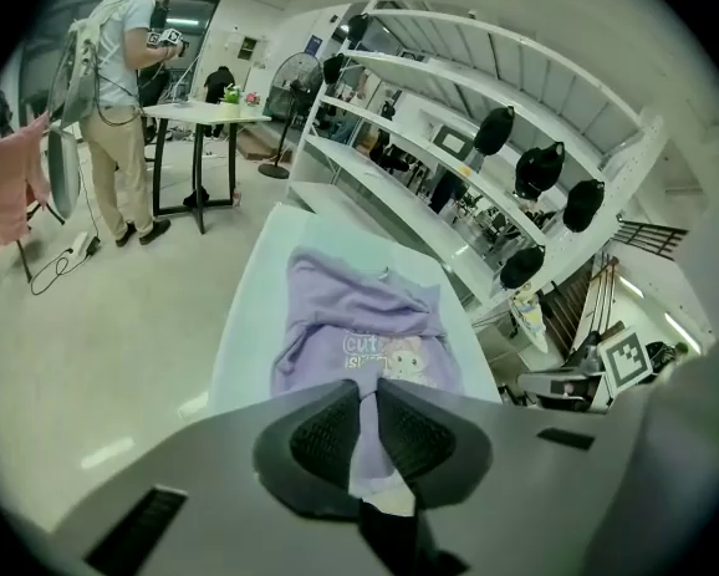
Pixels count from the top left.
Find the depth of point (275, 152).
2221 mm
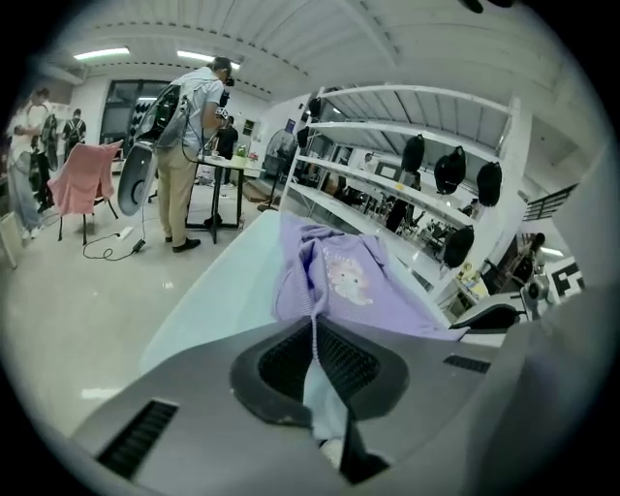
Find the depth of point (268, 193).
3094 mm
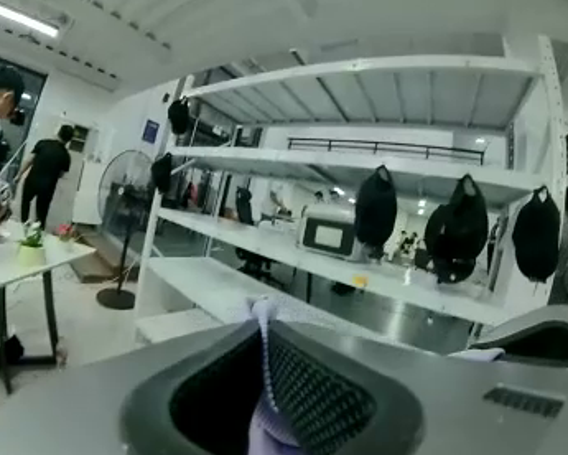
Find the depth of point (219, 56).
2167 mm
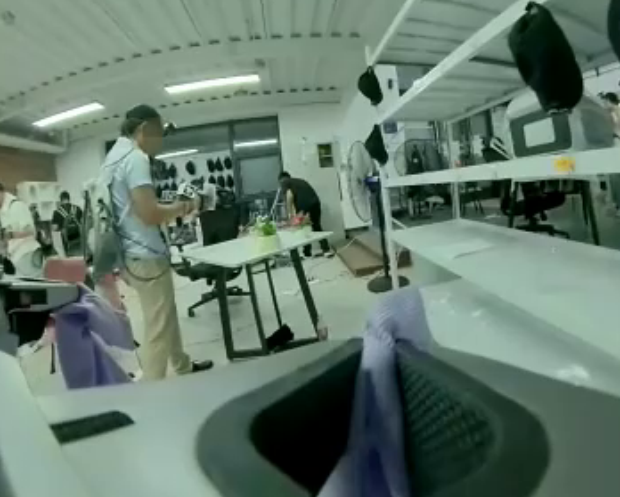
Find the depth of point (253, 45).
2637 mm
